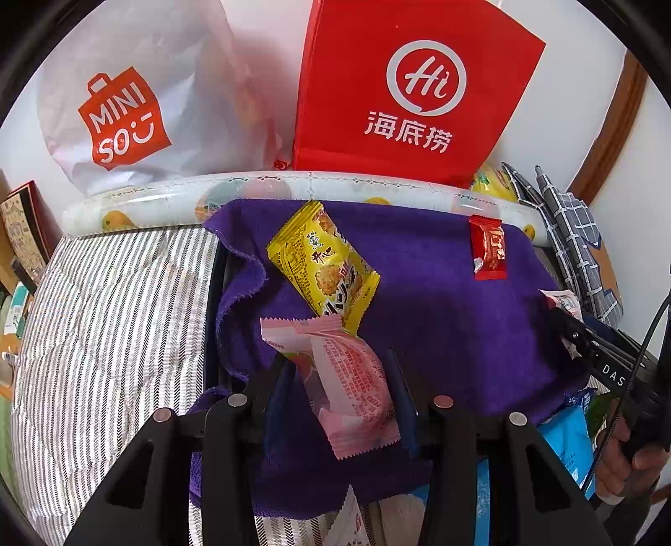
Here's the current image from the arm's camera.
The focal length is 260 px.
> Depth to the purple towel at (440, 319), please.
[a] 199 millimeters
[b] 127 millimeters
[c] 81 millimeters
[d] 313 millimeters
a
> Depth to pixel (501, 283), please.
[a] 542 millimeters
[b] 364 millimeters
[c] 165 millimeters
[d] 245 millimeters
d
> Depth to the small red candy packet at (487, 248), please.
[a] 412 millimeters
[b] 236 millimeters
b
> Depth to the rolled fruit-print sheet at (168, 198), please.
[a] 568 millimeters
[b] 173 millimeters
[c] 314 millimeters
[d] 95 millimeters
b
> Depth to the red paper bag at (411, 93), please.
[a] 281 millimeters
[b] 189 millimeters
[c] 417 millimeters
b
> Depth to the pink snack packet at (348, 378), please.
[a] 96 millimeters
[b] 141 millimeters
a
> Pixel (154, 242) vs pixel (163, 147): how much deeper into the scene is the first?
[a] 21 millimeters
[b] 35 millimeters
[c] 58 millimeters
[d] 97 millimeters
b
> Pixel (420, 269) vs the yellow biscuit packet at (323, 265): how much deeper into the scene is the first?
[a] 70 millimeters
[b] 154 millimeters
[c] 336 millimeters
a
